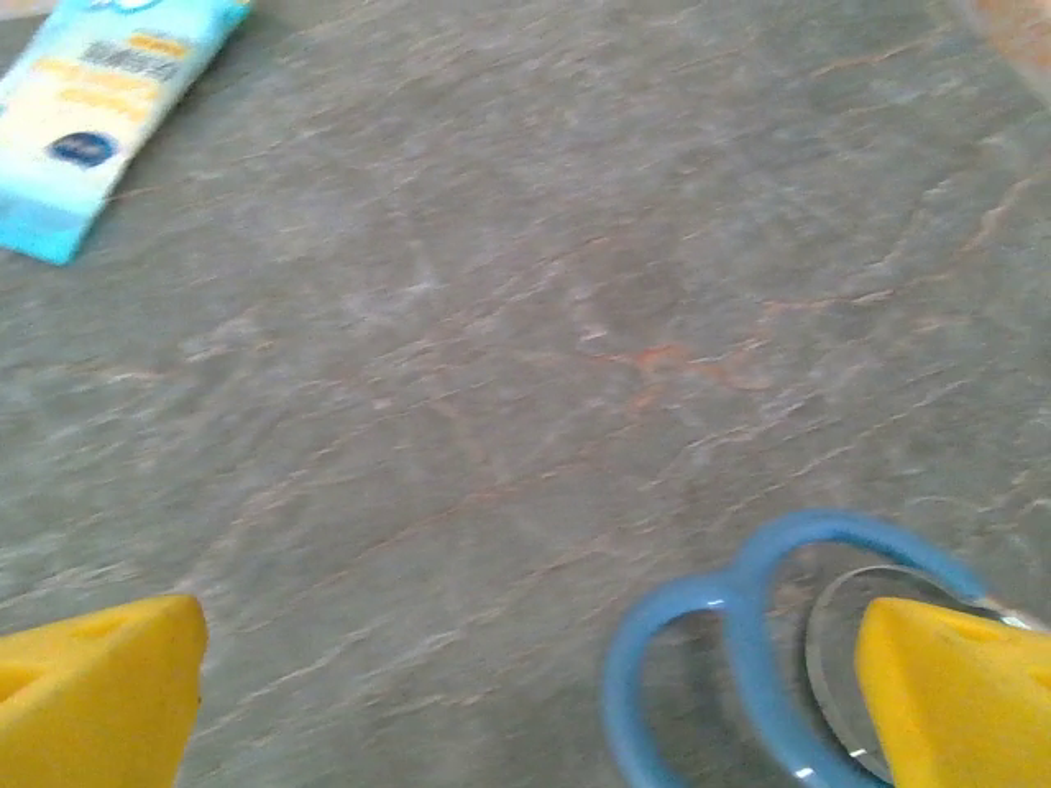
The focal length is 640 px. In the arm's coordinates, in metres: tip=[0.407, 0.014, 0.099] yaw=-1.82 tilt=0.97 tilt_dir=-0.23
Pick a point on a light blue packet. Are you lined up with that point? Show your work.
Light blue packet: pixel (114, 115)
Going straight down, the gripper lands at: (545, 683)
Error right in the picture: about -0.168 m
Error up in the picture: about 0.206 m
Picture right, in the arm's axes = (cos(yaw), sin(yaw)) = (cos(-1.82), sin(-1.82)) = (-0.247, -0.969)
Picture up, in the arm's axes = (-sin(yaw), cos(yaw)) = (0.969, -0.247)
Move = error right * picture right + error up * picture up = -0.168 * (-0.247, -0.969) + 0.206 * (0.969, -0.247) = (0.241, 0.112) m
Goal = tip + move = (0.407, 0.014) + (0.241, 0.112) = (0.648, 0.126) m
Length of the move = sqrt(0.241^2 + 0.112^2) = 0.266 m
Lined up (within 0.02 m)? 0.266 >= 0.02, so no
